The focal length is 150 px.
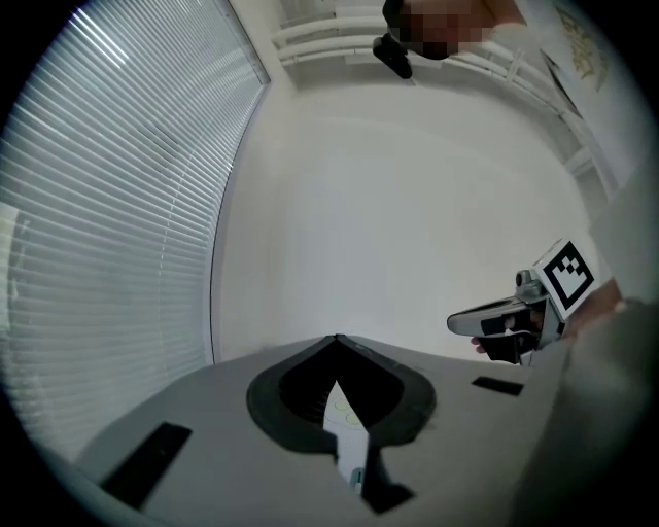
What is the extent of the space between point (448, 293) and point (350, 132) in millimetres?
980

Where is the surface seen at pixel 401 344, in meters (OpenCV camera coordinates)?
(0.282, 0.331, 0.550)

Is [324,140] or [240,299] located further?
[324,140]

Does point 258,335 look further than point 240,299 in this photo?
Yes

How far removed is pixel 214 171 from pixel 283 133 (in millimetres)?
692

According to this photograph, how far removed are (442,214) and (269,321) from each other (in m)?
0.923

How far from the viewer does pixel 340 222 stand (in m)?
0.672

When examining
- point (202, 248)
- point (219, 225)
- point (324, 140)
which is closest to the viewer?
point (202, 248)

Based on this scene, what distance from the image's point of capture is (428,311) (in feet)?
1.806

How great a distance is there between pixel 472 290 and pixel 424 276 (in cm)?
23.6

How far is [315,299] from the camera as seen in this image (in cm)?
64.2

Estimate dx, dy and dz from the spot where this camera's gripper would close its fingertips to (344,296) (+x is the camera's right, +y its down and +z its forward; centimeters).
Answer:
(4.8, 8.9, 51.3)

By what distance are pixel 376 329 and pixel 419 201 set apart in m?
0.592

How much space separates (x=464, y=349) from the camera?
1.598ft

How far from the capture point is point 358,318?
599 mm

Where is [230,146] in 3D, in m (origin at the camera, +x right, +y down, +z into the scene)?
(-0.394, -0.454, 0.462)

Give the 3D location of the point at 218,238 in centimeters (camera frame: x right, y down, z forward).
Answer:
(-36.9, -7.9, 44.6)

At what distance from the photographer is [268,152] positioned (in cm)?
69.3

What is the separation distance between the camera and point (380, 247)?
625 millimetres

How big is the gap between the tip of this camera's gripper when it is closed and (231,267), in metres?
0.523

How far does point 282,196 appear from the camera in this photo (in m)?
0.747

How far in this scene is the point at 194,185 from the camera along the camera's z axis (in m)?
0.353

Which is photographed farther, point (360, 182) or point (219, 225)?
point (360, 182)

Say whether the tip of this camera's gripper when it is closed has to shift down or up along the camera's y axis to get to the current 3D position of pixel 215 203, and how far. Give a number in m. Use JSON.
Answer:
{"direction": "up", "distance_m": 0.255}

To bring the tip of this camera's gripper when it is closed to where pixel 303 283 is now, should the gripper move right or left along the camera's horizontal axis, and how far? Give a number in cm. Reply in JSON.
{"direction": "left", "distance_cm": 12.7}

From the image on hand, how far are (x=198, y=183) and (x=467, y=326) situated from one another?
703mm

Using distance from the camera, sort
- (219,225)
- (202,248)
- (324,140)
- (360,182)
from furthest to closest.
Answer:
(324,140) > (360,182) > (219,225) > (202,248)
